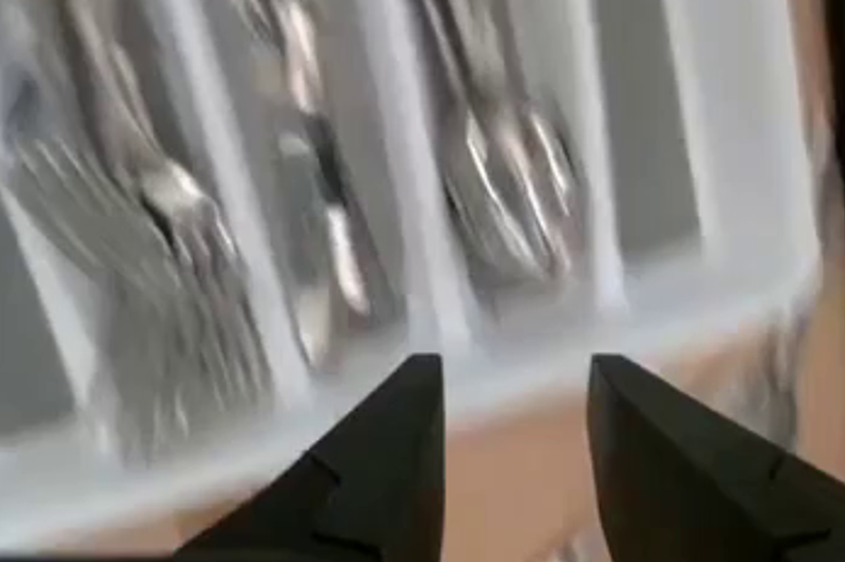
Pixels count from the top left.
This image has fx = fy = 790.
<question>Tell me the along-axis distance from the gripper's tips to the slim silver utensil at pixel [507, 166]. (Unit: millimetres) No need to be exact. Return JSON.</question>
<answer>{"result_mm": 155}</answer>
